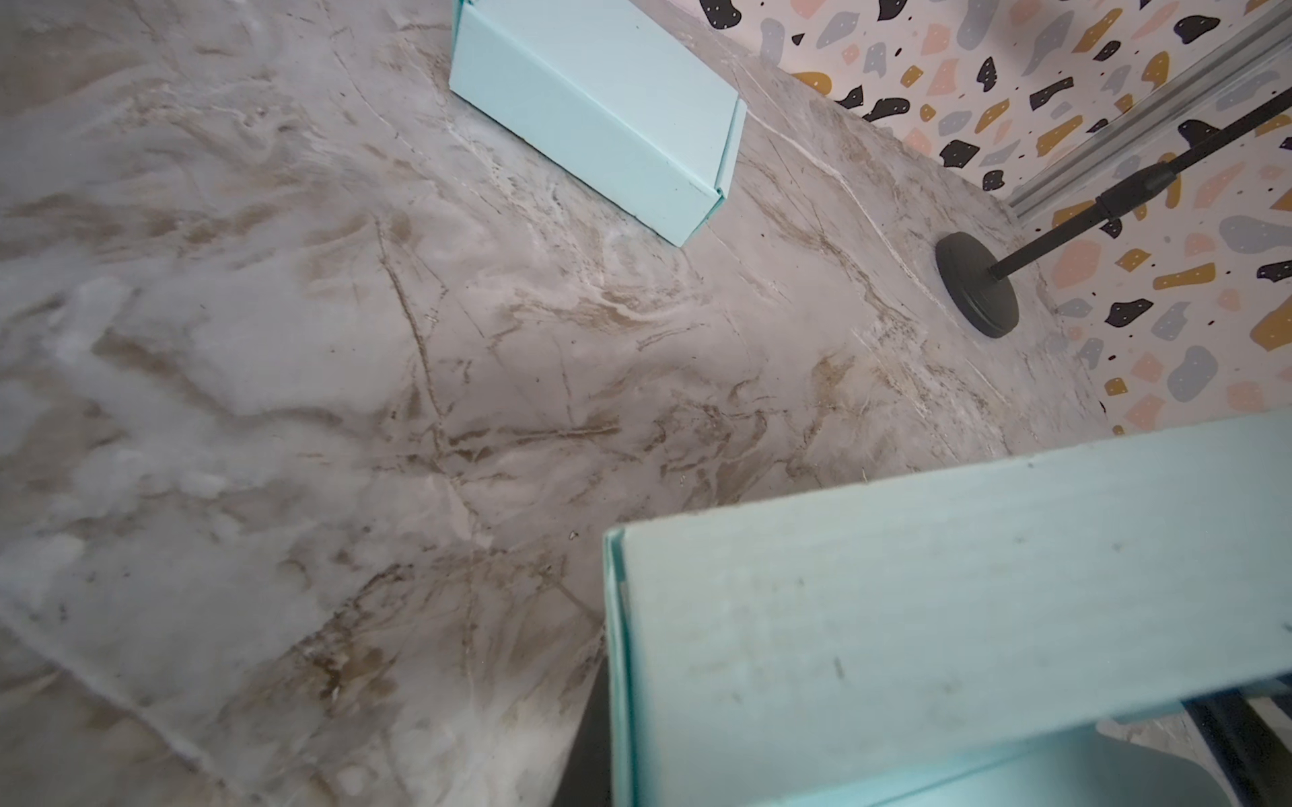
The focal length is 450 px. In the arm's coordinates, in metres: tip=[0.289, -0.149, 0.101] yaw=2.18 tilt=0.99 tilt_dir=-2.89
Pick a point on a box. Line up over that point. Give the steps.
Box: pixel (572, 71)
Spot straight below the gripper: (513, 672)
Offset right in the picture ≈ -0.012 m (measured parallel to the ground, though from here the point appears right of the landing spot)
Offset up in the picture ≈ 0.252 m
Picture right, in the arm's axes = (cos(yaw), sin(yaw)) = (cos(2.18), sin(2.18)) = (-0.572, 0.820)
Picture up, in the arm's axes = (-sin(yaw), cos(yaw)) = (-0.820, -0.572)
Move = offset right × picture right + offset up × picture up = -0.012 × (-0.572, 0.820) + 0.252 × (-0.820, -0.572) = (-0.200, -0.154) m
New position = tip + move = (0.289, -0.149) + (-0.200, -0.154) = (0.089, -0.303) m
Distance to move = √((-0.200)² + (-0.154)²) = 0.252 m
Already lined up (within 0.02 m)? 0.252 ≥ 0.02, so no
